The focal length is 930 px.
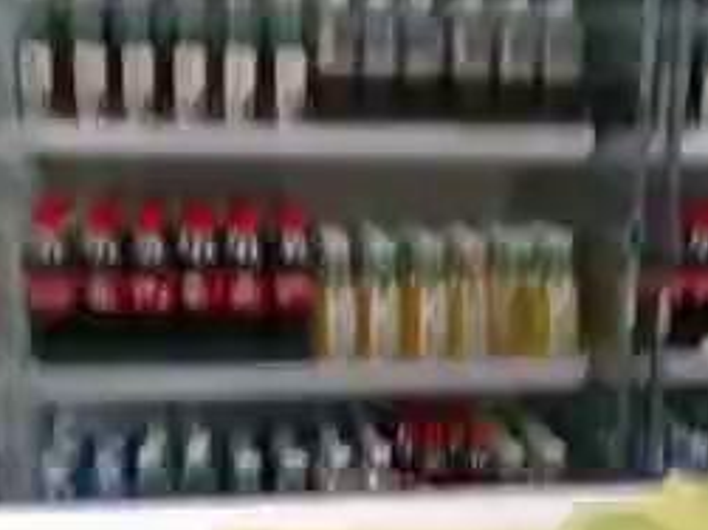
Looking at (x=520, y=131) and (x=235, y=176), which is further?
(x=235, y=176)

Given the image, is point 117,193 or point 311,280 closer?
point 311,280

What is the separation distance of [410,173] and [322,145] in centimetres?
39.5

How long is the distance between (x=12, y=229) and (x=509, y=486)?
86.7 centimetres

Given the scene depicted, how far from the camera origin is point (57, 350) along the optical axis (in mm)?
1406

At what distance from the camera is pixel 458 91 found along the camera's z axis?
148.8 centimetres

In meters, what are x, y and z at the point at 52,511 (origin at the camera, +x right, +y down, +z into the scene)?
(-0.229, 0.187, 0.689)

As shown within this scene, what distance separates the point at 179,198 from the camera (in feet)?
5.287

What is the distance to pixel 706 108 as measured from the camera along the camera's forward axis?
5.059ft

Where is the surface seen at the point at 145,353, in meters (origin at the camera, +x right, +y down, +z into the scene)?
(-0.320, 0.138, 1.420)

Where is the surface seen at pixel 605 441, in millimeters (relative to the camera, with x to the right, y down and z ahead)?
(398, 280, 1457)

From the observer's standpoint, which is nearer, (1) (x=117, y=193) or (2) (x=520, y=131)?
(2) (x=520, y=131)

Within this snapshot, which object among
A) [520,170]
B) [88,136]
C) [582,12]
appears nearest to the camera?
[88,136]

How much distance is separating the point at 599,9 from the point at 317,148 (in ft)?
1.591

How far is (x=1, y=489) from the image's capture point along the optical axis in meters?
1.302

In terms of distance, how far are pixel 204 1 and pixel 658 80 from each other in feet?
2.181

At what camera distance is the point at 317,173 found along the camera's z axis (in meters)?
1.743

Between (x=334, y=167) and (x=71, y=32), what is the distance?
0.547 metres

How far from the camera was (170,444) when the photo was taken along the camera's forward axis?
1483 mm

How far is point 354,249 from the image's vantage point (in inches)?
58.16

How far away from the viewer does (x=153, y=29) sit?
1.396m

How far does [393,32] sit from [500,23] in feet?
0.562

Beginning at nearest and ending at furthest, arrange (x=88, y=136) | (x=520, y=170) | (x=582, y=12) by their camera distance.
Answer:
(x=88, y=136)
(x=582, y=12)
(x=520, y=170)
